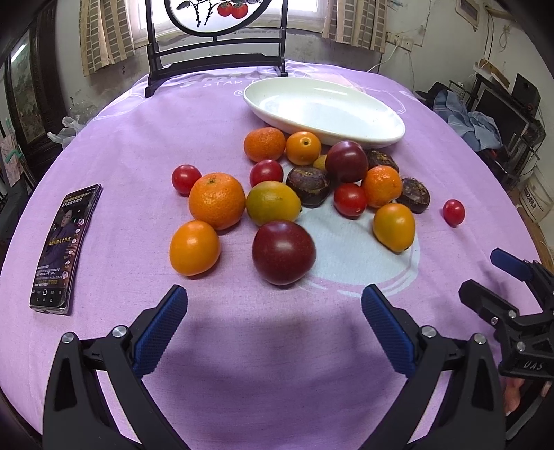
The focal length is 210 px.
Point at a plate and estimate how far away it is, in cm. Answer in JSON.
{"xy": [326, 109], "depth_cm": 31.2}
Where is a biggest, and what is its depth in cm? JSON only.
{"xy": [217, 201], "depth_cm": 14.7}
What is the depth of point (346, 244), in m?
0.166
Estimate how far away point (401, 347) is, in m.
0.063
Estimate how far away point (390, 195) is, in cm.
16.8
